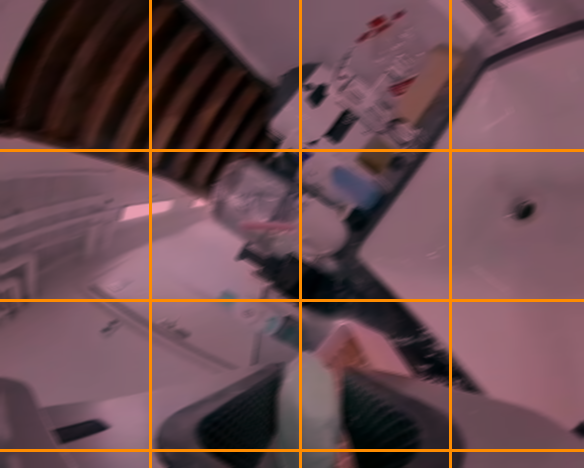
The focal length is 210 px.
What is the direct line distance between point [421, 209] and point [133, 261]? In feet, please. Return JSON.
{"estimate_ft": 9.3}
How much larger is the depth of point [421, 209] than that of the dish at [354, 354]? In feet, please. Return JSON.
{"estimate_ft": 0.3}
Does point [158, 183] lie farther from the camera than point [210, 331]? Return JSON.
{"estimate": true}
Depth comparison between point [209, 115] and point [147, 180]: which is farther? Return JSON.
{"estimate": "point [147, 180]"}
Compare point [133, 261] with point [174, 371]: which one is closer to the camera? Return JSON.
{"estimate": "point [174, 371]"}
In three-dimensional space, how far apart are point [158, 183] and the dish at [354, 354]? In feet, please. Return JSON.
{"estimate_ft": 10.9}
